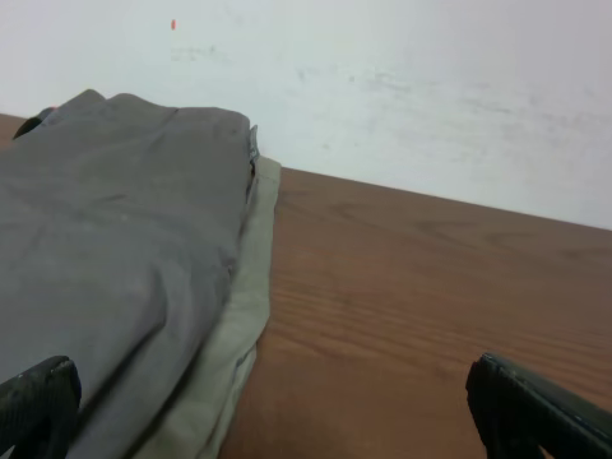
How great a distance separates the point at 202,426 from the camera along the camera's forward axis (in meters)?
0.229

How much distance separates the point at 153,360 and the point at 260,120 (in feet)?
1.420

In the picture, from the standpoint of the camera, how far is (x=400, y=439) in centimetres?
27.3

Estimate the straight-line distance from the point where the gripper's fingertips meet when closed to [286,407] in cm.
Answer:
19.8

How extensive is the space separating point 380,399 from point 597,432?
0.822 ft

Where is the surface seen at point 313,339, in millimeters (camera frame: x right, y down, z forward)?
(5, 88, 332)

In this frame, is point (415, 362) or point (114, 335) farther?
point (415, 362)

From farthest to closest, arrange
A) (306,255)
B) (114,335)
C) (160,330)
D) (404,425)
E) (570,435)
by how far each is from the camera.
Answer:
(306,255) → (404,425) → (160,330) → (114,335) → (570,435)

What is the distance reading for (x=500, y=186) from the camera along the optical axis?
2.064 feet

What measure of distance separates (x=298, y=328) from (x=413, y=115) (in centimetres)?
36.9

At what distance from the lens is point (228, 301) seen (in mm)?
315

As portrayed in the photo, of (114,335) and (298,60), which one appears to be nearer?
(114,335)

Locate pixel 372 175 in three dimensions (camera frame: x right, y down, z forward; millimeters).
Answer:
(98, -80, 625)

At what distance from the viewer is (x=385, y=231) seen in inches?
20.08

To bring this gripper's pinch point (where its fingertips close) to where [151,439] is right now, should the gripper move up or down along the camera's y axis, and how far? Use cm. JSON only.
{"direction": "down", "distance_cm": 7.6}

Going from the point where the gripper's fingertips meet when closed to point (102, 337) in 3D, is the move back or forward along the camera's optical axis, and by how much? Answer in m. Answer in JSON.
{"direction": "forward", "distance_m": 0.106}

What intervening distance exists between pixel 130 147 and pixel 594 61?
563 millimetres

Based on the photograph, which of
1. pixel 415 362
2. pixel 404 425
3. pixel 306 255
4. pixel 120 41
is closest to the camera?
pixel 404 425

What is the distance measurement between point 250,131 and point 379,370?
0.292 meters

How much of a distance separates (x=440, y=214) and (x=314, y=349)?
1.094ft

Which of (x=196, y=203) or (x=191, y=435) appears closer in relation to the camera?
(x=191, y=435)

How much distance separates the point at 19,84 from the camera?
0.566 metres

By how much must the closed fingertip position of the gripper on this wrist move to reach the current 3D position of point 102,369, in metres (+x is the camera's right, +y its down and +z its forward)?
(-0.091, 0.033, 0.098)

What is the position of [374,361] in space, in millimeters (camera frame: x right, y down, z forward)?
(53, 103, 327)

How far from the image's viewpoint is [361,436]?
0.268 m

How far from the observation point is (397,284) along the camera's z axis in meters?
0.421

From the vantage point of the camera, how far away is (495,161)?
0.608 meters
